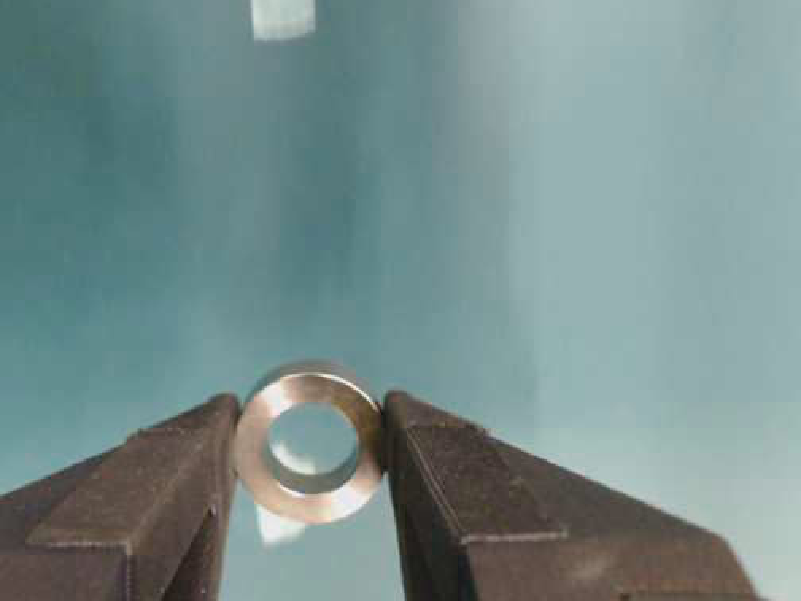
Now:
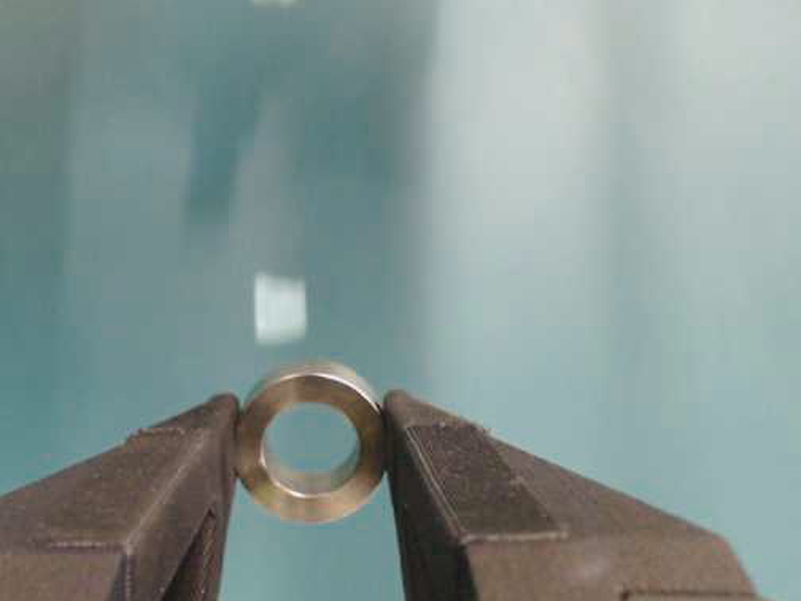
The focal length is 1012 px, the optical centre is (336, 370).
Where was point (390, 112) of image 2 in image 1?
out of view
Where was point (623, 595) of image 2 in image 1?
on the gripper
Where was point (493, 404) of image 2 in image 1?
[539, 214]
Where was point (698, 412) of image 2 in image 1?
[771, 225]
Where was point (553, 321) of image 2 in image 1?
[617, 115]
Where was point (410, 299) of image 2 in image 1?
[451, 86]
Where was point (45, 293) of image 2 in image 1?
[21, 76]
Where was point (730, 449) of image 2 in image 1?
out of view
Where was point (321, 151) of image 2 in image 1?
out of view
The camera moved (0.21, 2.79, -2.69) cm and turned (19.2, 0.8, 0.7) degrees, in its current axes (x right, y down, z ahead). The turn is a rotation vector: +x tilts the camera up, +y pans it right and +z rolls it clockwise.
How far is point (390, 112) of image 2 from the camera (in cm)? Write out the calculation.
Same point in image 1: out of view, so can't triangulate
Depth ~ 23.8 cm
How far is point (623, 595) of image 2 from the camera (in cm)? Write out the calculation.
Same point in image 1: it moves with the camera, so can't triangulate
Depth ~ 7.5 cm
